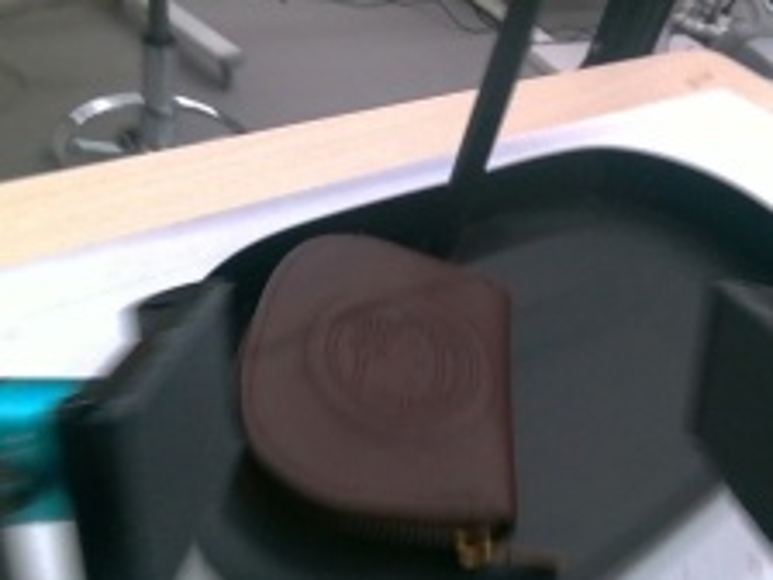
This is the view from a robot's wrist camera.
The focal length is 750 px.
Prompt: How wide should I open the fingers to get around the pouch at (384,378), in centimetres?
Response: 8.3 centimetres

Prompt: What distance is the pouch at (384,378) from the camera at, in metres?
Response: 0.225 metres

